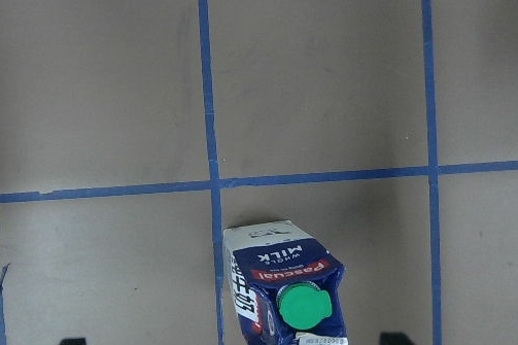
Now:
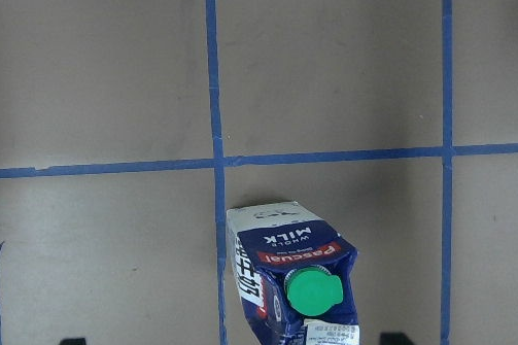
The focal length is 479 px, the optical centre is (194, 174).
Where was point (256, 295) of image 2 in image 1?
[252, 310]
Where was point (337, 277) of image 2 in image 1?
[326, 292]
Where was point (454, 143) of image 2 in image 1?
[439, 163]
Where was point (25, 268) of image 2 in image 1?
[30, 289]
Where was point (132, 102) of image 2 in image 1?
[131, 128]
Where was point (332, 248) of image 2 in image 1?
[321, 265]
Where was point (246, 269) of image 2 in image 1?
[242, 286]
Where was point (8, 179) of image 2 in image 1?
[14, 203]
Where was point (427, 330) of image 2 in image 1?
[420, 343]
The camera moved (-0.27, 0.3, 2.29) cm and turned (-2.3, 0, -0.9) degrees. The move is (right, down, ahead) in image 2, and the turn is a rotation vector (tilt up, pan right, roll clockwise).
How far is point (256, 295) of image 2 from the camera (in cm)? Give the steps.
Match in image 1: (252, 310)
Lens distortion: small
Without the rotation = (252, 310) rotated by (2.3, 0, 0.9) degrees = (249, 290)
Parallax in x = 249 - 256 = -7 px, too small to triangulate
Depth ≈ 35.3 cm
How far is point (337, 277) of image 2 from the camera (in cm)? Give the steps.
Match in image 1: (326, 292)
Lens distortion: small
Without the rotation = (326, 292) rotated by (2.3, 0, 0.9) degrees = (323, 274)
Parallax in x = 323 - 337 = -14 px
Pixels from centre = 323 - 194 = 129 px
Depth = (focal length × move right - pixels from centre × move ahead) / parallax = (479 × (-0.27) - 129 × 2.29) / (-14) = (-129.33 - 295.41) / (-14) = -424.74 / (-14) = 30.3 cm
